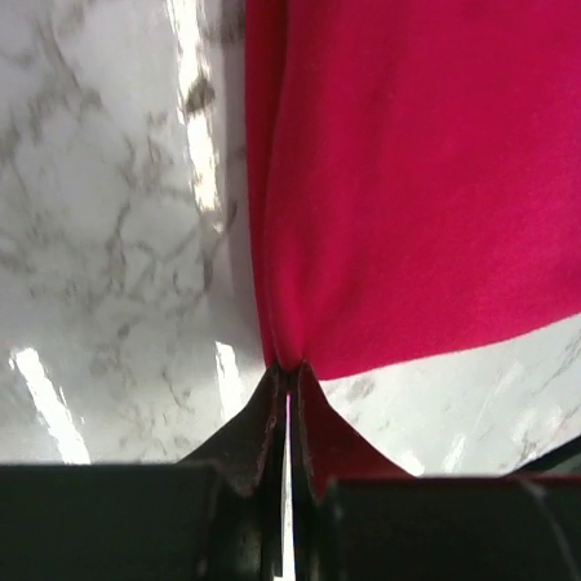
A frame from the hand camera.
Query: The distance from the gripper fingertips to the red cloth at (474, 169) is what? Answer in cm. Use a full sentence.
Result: The red cloth sits 7.8 cm from the gripper's fingertips.
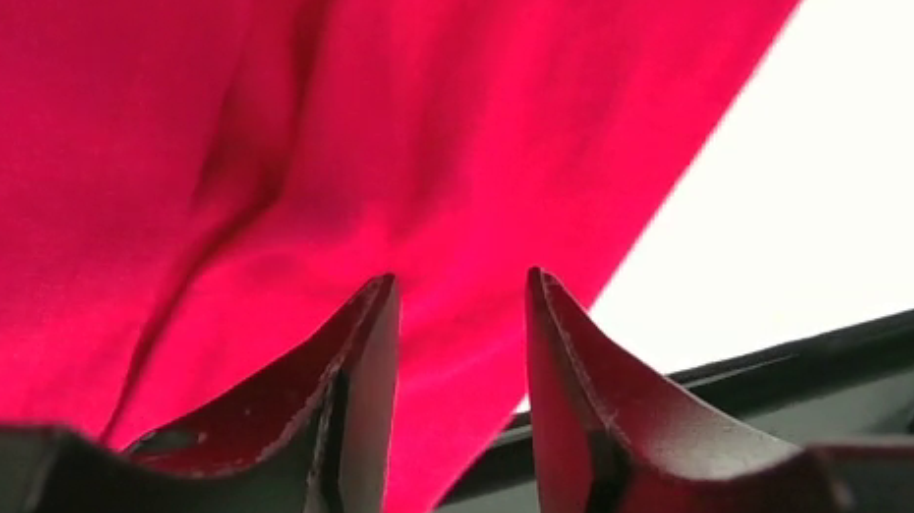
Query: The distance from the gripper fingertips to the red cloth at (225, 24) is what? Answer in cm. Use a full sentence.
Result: The red cloth sits 6.5 cm from the gripper's fingertips.
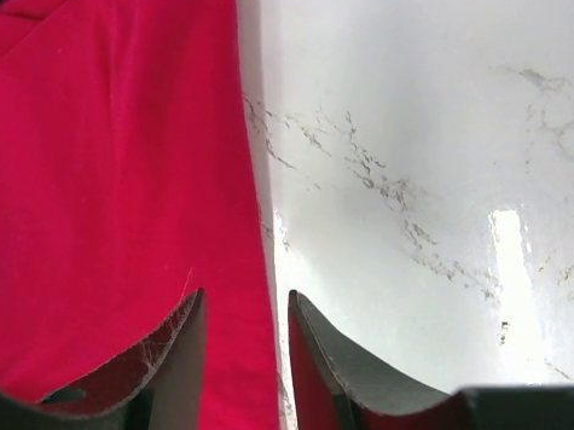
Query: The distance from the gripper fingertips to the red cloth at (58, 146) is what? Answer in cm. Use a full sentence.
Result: The red cloth sits 11.6 cm from the gripper's fingertips.
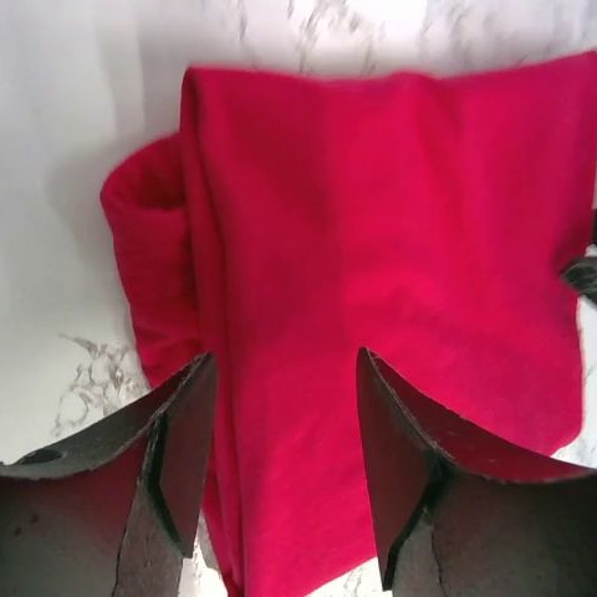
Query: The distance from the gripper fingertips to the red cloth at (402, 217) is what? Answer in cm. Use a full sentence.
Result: The red cloth sits 7.0 cm from the gripper's fingertips.
